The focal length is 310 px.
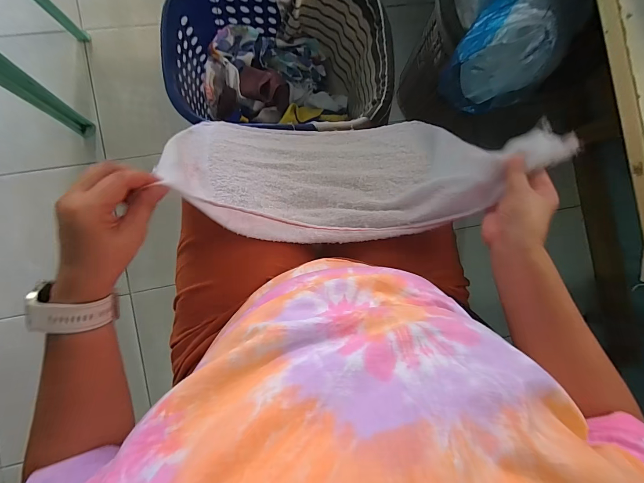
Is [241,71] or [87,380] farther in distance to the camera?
[241,71]

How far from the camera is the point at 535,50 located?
491mm

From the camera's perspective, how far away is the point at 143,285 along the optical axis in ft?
3.036

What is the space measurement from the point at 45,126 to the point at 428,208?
1097mm

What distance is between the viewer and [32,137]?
0.905 m

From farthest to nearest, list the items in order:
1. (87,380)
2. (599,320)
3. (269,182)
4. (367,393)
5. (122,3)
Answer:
(599,320) → (122,3) → (269,182) → (87,380) → (367,393)

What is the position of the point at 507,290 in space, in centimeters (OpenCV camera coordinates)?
(22.1, 5.8, 37.0)

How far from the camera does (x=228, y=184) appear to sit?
47.1 cm

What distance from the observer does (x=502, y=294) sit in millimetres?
380

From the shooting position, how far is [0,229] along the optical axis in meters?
0.882

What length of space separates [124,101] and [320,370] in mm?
1074

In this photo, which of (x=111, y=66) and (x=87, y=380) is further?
(x=111, y=66)

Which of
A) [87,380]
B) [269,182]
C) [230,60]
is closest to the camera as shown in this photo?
[87,380]

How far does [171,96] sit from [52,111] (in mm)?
460

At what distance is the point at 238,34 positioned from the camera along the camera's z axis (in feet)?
2.424

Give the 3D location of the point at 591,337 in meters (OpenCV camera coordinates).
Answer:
(0.283, 0.100, 0.326)

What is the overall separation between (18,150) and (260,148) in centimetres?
86.8

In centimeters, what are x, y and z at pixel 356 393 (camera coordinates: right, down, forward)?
(2.3, 10.1, 20.7)

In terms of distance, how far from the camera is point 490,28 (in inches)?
20.92

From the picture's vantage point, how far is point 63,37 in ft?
2.949

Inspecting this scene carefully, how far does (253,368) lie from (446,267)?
0.383 metres

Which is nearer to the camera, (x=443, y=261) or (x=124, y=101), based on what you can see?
(x=443, y=261)

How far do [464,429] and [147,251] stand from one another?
3.178 ft
